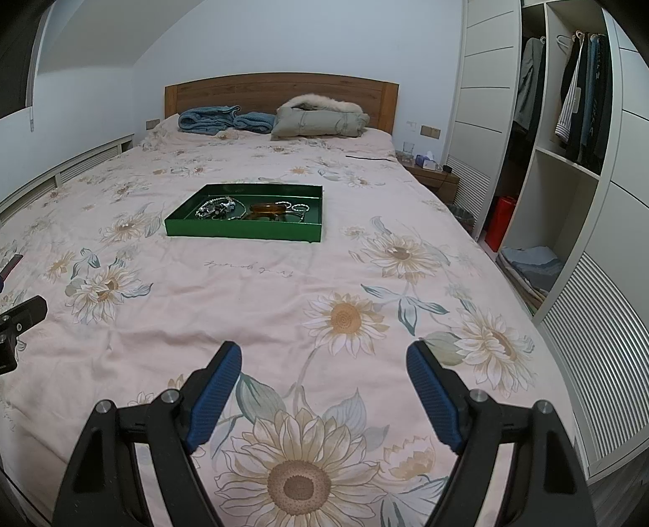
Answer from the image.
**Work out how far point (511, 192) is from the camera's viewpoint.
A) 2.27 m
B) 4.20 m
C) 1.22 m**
C

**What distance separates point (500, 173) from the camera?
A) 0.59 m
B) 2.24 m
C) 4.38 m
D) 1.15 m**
D

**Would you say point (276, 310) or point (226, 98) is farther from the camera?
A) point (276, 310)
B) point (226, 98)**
B

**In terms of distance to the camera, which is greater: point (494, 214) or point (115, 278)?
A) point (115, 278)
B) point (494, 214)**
B

